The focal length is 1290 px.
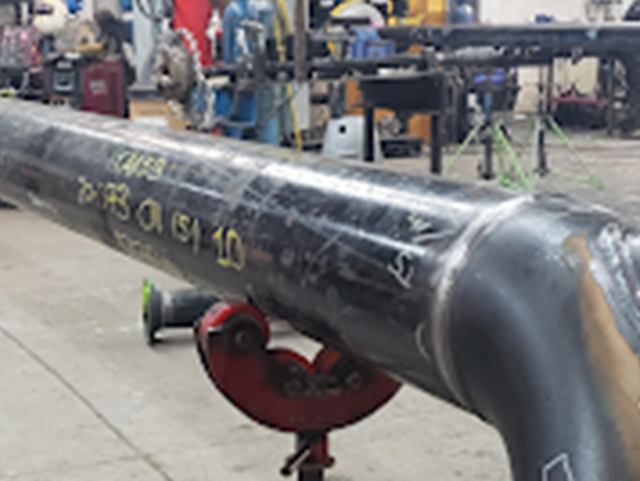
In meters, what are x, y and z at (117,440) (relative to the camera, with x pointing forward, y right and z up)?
(4.21, -0.67, -0.66)

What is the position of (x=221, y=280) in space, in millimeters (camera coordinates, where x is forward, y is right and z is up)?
(1505, -115, -47)

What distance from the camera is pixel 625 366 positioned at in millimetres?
914

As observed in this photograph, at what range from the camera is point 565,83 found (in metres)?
17.1

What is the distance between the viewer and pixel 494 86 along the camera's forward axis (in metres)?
10.2

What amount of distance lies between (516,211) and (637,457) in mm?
280

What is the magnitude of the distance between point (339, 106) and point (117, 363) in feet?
10.9

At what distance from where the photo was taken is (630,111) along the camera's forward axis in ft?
47.0

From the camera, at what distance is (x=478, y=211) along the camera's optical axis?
1138mm

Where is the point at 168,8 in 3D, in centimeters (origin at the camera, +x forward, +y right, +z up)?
(1080, -127, 194)

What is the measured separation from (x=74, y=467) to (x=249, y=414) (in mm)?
2243

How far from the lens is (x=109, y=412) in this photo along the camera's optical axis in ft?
14.8

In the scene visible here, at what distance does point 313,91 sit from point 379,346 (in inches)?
407

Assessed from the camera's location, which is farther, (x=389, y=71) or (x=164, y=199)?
(x=389, y=71)

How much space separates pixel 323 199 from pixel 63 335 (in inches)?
176

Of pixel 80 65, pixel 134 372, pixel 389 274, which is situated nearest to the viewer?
pixel 389 274

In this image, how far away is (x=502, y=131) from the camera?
10707 millimetres

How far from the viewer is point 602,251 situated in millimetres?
993

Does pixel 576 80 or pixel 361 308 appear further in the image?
pixel 576 80

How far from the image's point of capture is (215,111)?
9372 millimetres

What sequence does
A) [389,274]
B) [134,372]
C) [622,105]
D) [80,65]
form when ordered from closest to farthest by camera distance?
[389,274] < [134,372] < [80,65] < [622,105]

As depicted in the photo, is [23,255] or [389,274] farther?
[23,255]

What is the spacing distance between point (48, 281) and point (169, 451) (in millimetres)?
2866
